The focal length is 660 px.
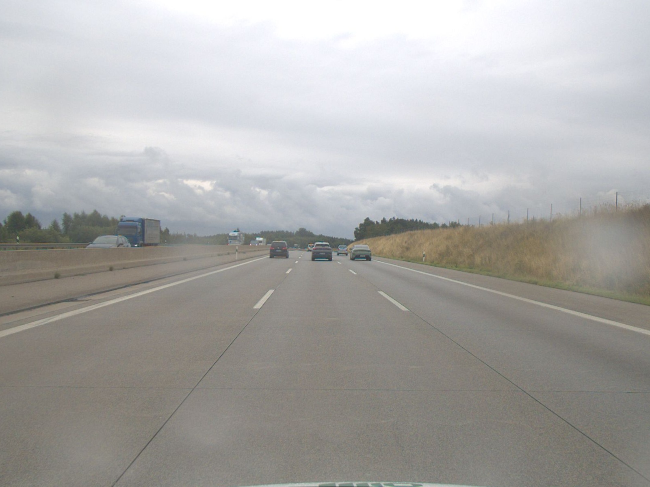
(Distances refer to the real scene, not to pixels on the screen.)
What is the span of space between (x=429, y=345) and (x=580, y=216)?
3438cm

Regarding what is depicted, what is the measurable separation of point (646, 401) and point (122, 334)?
25.6 feet

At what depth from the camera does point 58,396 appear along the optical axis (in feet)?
21.4

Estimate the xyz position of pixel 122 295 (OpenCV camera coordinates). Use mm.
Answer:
(-5608, 1364, 18224)

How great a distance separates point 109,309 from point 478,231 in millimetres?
51969

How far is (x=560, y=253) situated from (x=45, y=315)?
29976 millimetres

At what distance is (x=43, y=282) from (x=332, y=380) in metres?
15.3

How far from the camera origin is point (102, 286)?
21.0m

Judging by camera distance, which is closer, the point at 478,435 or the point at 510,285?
the point at 478,435

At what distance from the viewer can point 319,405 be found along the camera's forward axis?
621 cm

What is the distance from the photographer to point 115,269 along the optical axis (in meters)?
27.4

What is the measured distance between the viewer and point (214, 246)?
56.6 m

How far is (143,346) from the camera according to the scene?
9.59 metres

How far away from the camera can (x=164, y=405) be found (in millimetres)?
6150

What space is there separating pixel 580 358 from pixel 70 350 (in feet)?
23.0

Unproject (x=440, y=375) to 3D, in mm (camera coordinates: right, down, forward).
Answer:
(1366, 1484, 7727)

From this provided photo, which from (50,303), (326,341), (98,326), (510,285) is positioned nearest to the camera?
(326,341)

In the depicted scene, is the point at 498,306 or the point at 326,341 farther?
the point at 498,306

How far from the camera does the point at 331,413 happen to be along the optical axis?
5.94 m

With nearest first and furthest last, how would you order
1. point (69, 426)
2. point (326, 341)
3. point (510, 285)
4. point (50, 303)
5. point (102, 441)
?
point (102, 441)
point (69, 426)
point (326, 341)
point (50, 303)
point (510, 285)

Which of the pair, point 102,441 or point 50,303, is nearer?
point 102,441

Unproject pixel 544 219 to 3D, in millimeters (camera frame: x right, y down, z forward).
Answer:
(16120, -1664, 47775)

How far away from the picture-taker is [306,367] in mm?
8142
